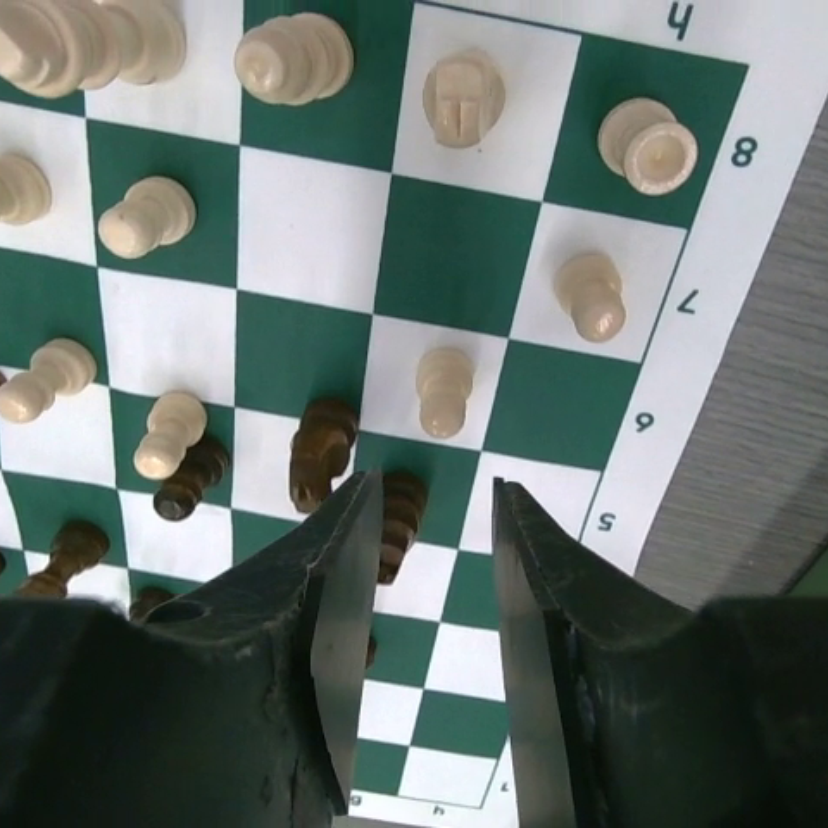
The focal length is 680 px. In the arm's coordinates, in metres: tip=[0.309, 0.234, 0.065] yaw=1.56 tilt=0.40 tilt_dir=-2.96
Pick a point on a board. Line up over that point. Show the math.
Board: pixel (352, 245)
Going straight down, the gripper lands at: (441, 448)
Gap right in the picture ≈ -0.025 m
Gap up in the picture ≈ 0.044 m
Picture right, in the arm's axes = (cos(yaw), sin(yaw)) = (cos(1.56), sin(1.56)) = (0.011, 1.000)
Picture up, in the arm's axes = (-sin(yaw), cos(yaw)) = (-1.000, 0.011)
Move = gap right × picture right + gap up × picture up = -0.025 × (0.011, 1.000) + 0.044 × (-1.000, 0.011) = (-0.044, -0.025) m
Target = tip + move = (0.309, 0.234) + (-0.044, -0.025) = (0.265, 0.209) m
Length of the move = √((-0.044)² + (-0.025)²) = 0.051 m
Already lined up (within 0.02 m)? 0.051 ≥ 0.02, so no
